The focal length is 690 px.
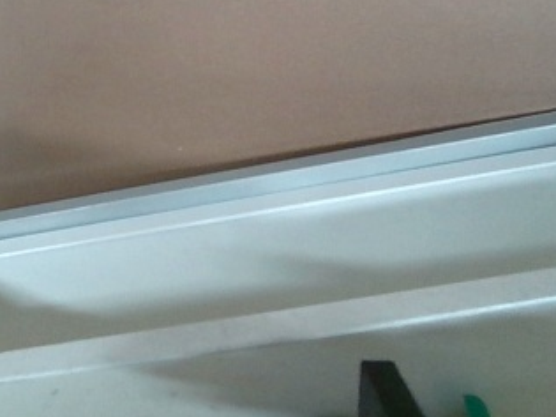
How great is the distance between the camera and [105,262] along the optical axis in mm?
252

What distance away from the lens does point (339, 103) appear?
0.826ft

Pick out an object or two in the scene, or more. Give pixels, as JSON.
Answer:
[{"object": "open drawer", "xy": [338, 294]}]

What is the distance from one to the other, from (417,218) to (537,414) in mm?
74

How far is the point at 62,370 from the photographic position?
0.606ft

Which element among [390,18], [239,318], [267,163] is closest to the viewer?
[239,318]

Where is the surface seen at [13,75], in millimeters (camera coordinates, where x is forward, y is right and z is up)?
(241, -98, 49)

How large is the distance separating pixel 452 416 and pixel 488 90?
0.114 meters

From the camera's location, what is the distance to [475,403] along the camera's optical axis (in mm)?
198

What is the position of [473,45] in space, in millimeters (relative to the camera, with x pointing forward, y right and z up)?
(243, 68, 57)

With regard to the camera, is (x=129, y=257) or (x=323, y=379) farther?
(x=129, y=257)

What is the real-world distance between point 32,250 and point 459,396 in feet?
0.498

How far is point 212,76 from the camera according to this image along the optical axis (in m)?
0.245

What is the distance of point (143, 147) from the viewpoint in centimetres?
25.7

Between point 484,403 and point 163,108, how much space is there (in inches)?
5.61

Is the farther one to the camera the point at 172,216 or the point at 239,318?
the point at 172,216

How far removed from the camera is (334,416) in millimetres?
202

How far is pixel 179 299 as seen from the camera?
10.29 inches
